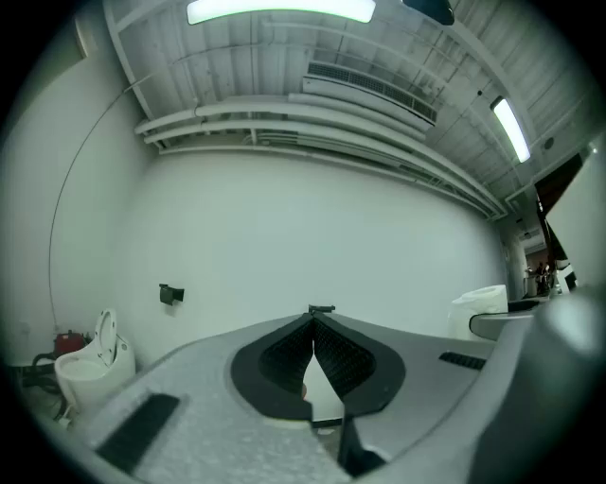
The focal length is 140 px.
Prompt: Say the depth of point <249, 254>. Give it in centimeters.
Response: 102.3 centimeters.

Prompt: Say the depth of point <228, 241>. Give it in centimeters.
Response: 103.1 centimeters.

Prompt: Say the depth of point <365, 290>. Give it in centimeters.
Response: 105.2 centimeters.

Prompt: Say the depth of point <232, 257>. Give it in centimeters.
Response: 100.0 centimeters.

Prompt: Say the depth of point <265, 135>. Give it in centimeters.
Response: 121.9 centimeters.

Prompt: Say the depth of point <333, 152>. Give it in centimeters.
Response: 144.9 centimeters.

